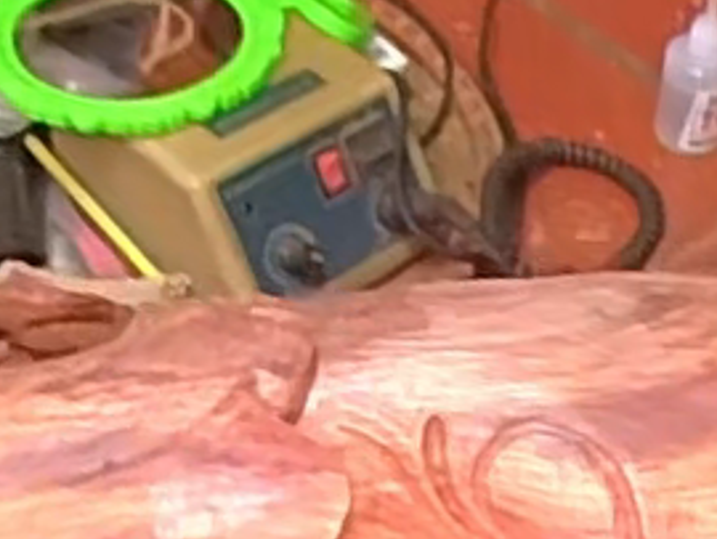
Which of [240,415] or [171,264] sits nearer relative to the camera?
[240,415]

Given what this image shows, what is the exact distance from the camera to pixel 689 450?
0.23 m

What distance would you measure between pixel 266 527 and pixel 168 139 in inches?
16.96

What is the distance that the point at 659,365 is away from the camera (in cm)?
24.2

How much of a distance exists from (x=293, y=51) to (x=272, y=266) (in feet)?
0.33

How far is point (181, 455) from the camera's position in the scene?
229mm

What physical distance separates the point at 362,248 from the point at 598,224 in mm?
121

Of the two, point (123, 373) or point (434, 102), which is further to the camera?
point (434, 102)

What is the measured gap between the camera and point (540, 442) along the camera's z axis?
0.761ft

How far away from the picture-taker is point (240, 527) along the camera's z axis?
229 mm

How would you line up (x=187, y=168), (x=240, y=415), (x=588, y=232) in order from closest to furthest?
(x=240, y=415) < (x=187, y=168) < (x=588, y=232)

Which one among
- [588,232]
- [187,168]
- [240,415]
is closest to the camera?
[240,415]

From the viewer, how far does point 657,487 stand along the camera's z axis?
23.0cm

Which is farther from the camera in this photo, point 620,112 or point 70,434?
point 620,112

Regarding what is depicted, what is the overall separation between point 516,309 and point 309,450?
4.4 cm

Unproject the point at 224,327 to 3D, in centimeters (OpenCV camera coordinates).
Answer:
(-2.0, 0.9, 24.4)

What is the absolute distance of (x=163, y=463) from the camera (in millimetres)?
230

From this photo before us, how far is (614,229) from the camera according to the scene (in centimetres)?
72.7

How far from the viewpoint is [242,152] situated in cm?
64.5

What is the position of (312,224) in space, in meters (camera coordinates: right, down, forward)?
(-0.019, -0.019, 0.661)

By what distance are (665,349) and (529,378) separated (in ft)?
0.08

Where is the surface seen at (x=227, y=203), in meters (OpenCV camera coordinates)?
(-0.052, -0.026, 0.641)
